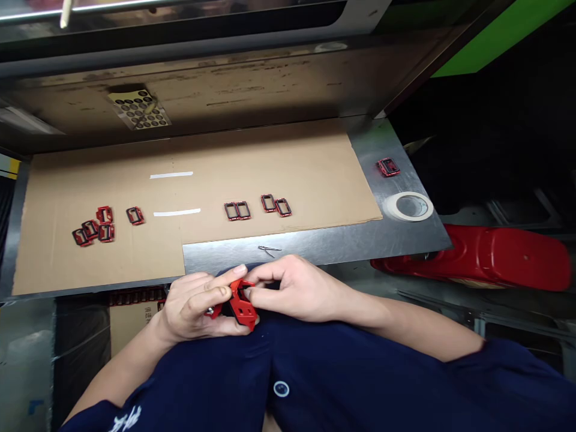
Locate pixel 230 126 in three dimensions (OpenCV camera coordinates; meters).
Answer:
(-0.181, -0.379, 0.567)

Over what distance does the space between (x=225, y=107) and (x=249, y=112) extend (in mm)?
79

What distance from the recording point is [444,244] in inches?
25.34

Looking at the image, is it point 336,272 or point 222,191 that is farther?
point 336,272

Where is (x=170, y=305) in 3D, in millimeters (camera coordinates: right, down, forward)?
(-121, 125, 176)

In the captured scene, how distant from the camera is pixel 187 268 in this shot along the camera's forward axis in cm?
45.4

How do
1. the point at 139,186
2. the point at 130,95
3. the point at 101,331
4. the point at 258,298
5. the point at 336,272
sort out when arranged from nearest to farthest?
the point at 258,298 → the point at 130,95 → the point at 139,186 → the point at 101,331 → the point at 336,272

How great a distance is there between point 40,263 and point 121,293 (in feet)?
1.432

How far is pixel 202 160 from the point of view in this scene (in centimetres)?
52.2

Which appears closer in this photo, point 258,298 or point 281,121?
point 258,298

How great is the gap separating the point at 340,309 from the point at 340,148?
0.587 m

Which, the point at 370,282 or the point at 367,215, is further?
the point at 370,282

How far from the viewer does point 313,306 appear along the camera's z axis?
18.4cm

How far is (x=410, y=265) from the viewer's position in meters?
1.302

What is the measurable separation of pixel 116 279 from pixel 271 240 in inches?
16.81

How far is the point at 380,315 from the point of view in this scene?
0.220 meters

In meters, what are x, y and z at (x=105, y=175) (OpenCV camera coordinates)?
(-0.556, -0.167, 0.453)

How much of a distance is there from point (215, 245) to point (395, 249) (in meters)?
0.476

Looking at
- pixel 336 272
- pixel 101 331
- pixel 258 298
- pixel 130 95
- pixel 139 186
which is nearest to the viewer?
pixel 258 298

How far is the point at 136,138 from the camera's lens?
1.571ft

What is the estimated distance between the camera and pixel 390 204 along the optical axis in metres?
0.612

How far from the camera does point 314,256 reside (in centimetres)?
53.7

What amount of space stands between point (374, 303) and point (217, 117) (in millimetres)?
628
